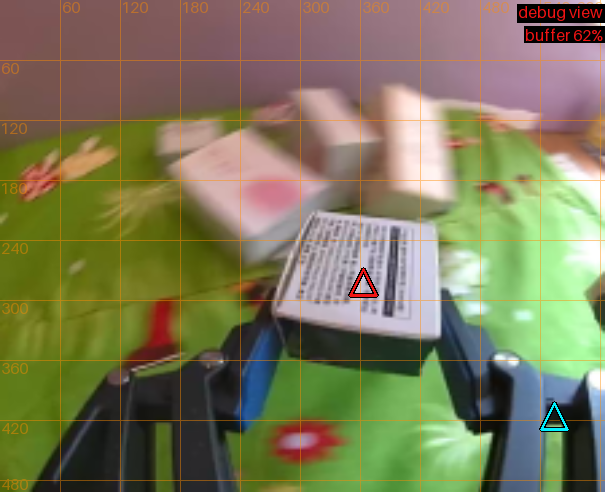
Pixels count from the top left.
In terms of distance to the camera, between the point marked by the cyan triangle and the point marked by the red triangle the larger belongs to the point marked by the red triangle.
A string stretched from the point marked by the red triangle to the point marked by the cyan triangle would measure 0.068 meters.
